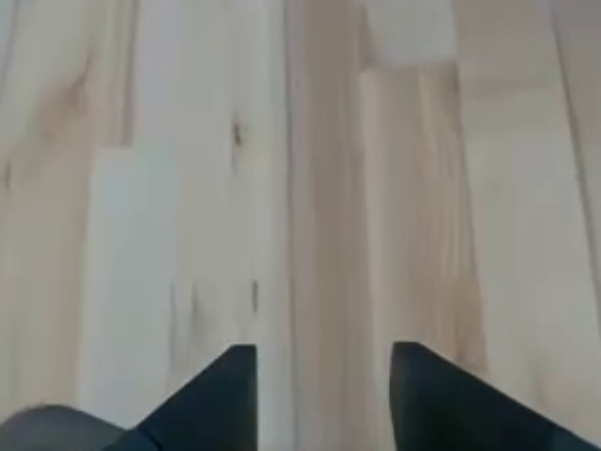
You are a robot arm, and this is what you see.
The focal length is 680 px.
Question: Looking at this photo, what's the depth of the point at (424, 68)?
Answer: 12.6 inches.

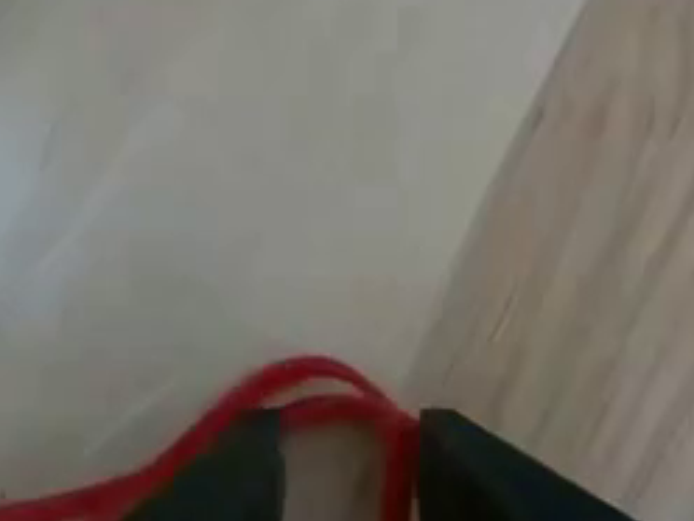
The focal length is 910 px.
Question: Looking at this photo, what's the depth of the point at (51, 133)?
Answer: 4.2 inches.

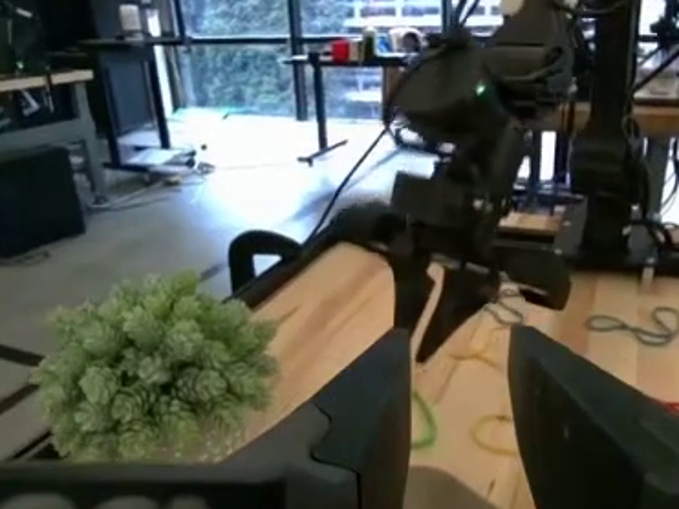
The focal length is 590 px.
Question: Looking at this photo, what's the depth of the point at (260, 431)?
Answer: 18.9 inches.

